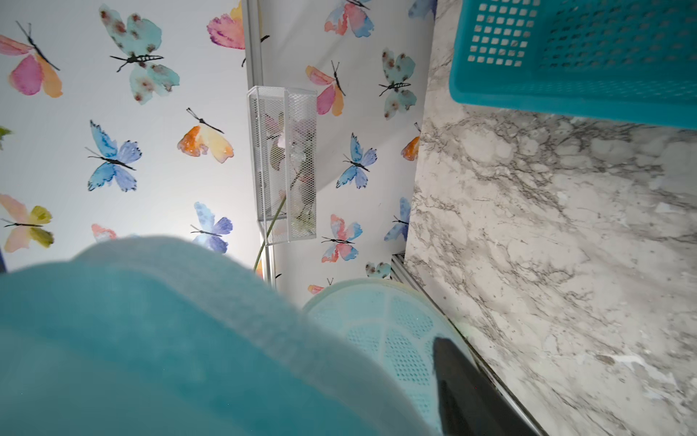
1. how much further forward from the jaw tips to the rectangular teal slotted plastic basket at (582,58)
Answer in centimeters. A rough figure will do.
27cm ahead.
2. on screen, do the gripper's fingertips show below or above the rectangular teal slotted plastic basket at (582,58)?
The gripper's fingertips appear below the rectangular teal slotted plastic basket at (582,58) in the image.
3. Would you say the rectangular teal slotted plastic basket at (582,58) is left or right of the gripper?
Confirmed: right.
